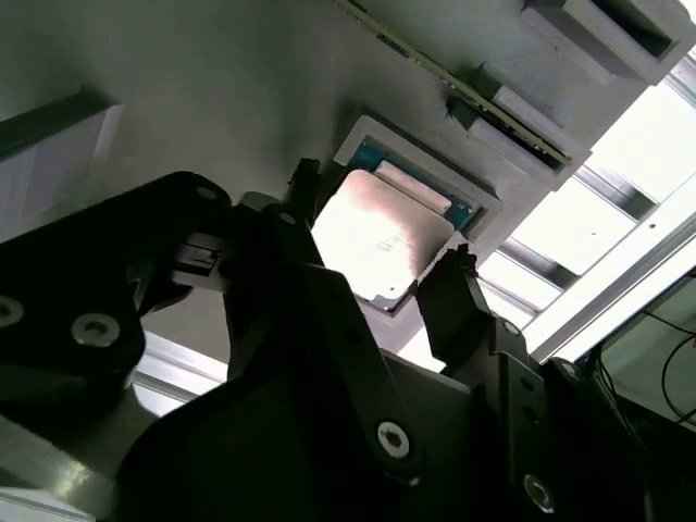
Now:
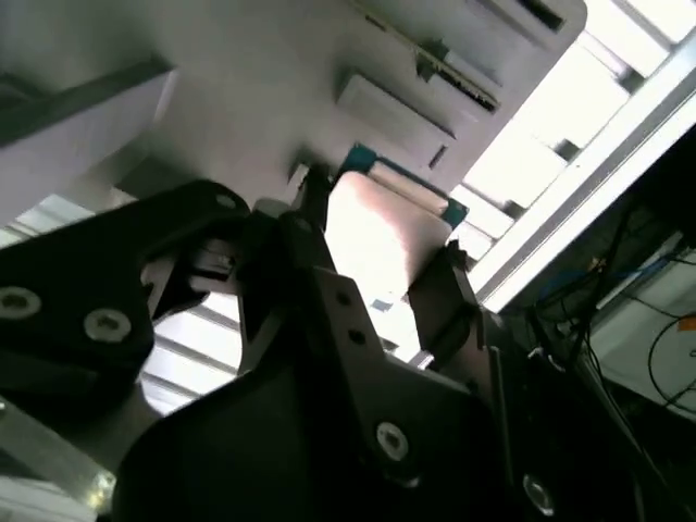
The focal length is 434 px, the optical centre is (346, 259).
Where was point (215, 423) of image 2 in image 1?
on the gripper
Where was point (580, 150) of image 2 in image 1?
[655, 206]
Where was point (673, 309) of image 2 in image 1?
[688, 325]
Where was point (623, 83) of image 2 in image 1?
out of view
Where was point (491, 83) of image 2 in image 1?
[553, 127]
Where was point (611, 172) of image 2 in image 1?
[693, 232]
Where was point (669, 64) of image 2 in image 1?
out of view
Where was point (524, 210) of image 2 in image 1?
[577, 277]
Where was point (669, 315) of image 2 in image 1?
[684, 332]
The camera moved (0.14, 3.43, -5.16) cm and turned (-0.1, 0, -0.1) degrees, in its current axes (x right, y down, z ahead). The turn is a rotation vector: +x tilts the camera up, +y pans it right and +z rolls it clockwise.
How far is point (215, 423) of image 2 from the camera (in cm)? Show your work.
In image 1: it moves with the camera, so can't triangulate
Depth ≈ 6.1 cm
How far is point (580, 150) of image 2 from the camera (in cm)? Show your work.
In image 1: (655, 206)
Lens distortion: small
Corrected for the turn = (655, 206) rotated by (0.1, 0, 0.1) degrees = (655, 206)
Parallax in x = 655 - 580 = 75 px
Pixels from centre = 655 - 346 = 309 px
Depth = (focal length * move right - pixels from centre * move ahead) / parallax = (434 * 0.14 - 309 * (-5.16)) / 75 = (60.76 - (-1594.44)) / 75 = 1655.2 / 75 = 22.1 cm
